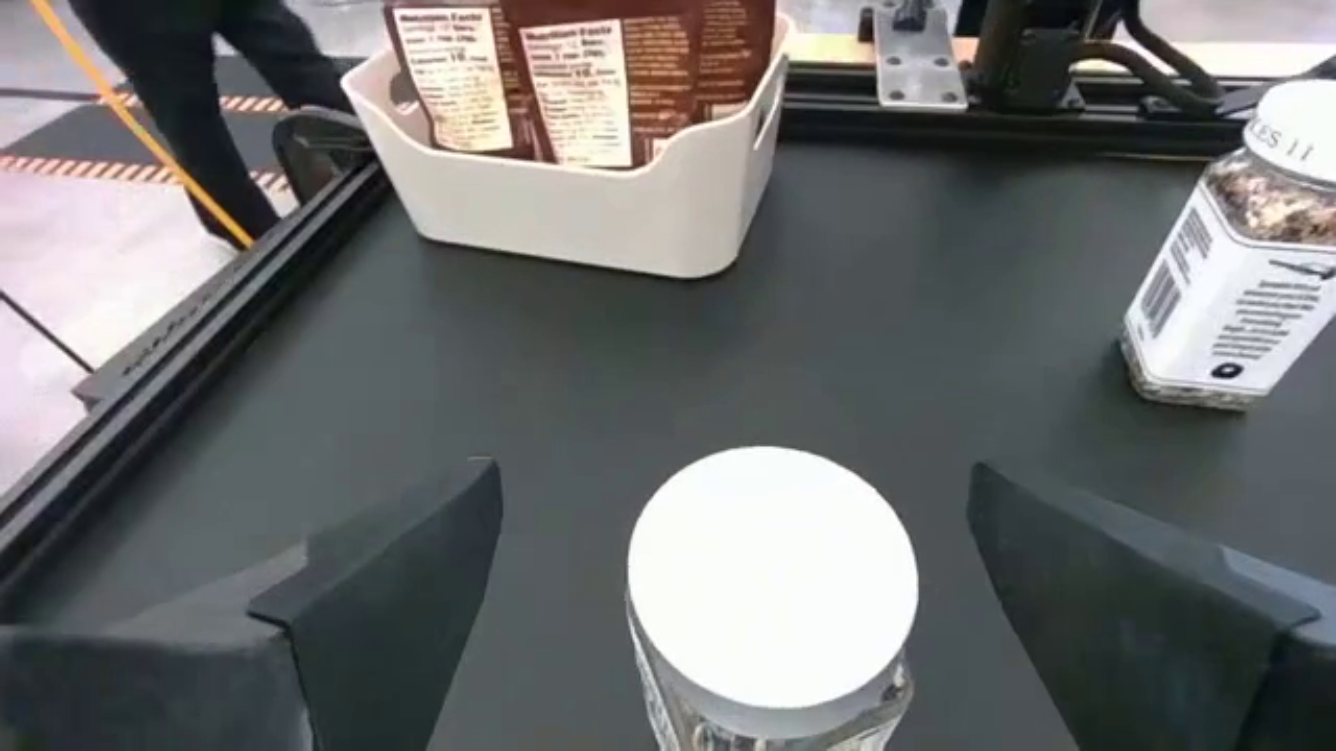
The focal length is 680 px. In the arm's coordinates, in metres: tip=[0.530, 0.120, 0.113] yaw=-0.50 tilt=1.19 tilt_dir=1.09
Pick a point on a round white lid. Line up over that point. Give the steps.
Round white lid: pixel (773, 574)
Going straight down, the gripper lands at: (735, 509)
Offset right in the image: about 0.005 m
Offset up in the image: about -0.011 m
Image right, in the arm's axes = (cos(yaw), sin(yaw)) = (cos(-0.50), sin(-0.50)) = (0.878, -0.479)
Image up, in the arm's axes = (-sin(yaw), cos(yaw)) = (0.479, 0.878)
Move = offset right * image right + offset up * image up = 0.005 * (0.878, -0.479) + (-0.011) * (0.479, 0.878) = (-0.001, -0.012) m
Target = tip + move = (0.530, 0.120) + (-0.001, -0.012) = (0.529, 0.108) m
Length of the move = sqrt((-0.001)^2 + (-0.012)^2) = 0.012 m
Lined up before moving (within 0.02 m)? 0.012 < 0.02, so yes
